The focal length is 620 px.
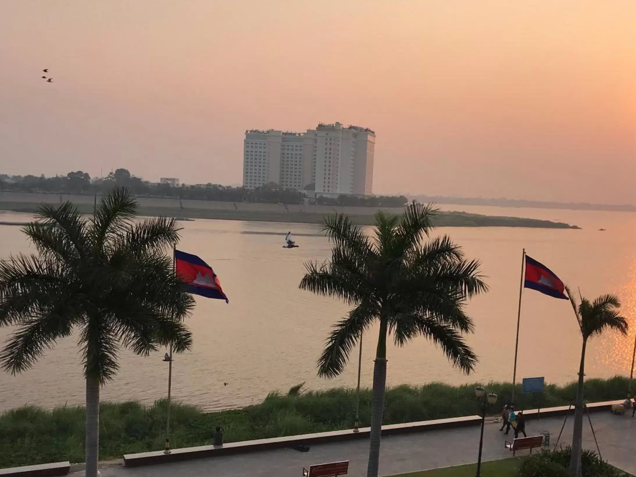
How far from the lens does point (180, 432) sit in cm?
1997

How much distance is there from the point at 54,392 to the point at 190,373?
609 cm

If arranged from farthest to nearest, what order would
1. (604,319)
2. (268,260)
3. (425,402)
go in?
(268,260)
(425,402)
(604,319)

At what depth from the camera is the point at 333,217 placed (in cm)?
1363

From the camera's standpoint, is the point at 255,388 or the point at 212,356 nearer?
the point at 255,388

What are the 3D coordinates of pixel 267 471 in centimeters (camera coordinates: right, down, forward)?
(-127, 592, 1555)

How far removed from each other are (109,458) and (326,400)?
347 inches

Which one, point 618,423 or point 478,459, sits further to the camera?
point 618,423

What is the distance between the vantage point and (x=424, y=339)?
40.1 m

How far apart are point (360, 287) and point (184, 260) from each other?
4332mm

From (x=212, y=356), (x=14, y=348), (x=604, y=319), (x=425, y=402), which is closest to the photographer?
(x=14, y=348)

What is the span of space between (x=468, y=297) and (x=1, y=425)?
15885mm

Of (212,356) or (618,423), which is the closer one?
(618,423)

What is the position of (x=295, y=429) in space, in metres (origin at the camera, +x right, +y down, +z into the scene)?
(-0.75, 6.40, 20.51)

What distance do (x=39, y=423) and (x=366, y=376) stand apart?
54.4 feet

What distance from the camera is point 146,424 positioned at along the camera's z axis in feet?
68.2

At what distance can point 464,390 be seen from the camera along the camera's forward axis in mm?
25655

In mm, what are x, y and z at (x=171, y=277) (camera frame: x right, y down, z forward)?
(-2613, 700, 11137)

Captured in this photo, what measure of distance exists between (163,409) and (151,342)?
1245 centimetres

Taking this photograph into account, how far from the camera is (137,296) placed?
10816 mm

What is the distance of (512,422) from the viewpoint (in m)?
19.9

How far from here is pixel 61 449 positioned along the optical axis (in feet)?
60.0

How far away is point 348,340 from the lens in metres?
12.5
